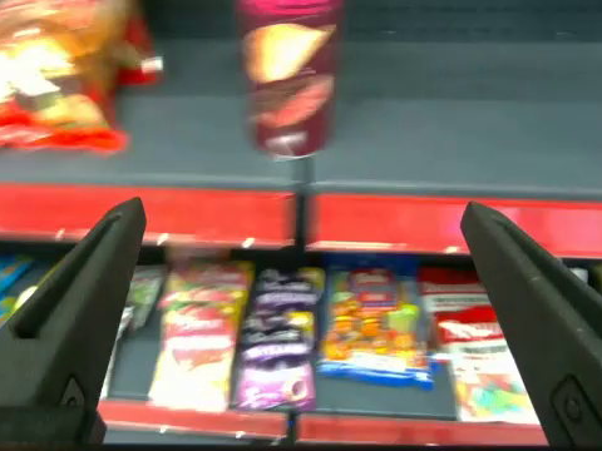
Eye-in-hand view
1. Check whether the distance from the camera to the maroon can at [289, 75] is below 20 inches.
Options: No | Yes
Yes
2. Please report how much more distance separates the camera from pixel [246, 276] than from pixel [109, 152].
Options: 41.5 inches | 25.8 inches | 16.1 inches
16.1 inches
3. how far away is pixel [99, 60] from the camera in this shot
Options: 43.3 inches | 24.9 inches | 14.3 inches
14.3 inches
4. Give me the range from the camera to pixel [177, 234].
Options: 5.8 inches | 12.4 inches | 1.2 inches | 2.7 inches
12.4 inches
